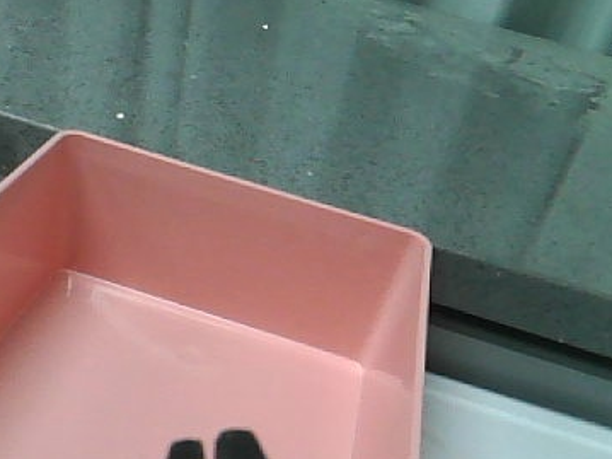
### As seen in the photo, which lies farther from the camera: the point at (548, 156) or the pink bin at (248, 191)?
point at (548, 156)

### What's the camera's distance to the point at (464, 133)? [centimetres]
72.3

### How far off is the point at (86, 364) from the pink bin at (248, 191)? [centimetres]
14.1

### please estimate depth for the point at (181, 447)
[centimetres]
10.6

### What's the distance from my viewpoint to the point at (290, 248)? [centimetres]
52.3

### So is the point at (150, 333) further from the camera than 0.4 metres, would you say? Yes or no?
yes

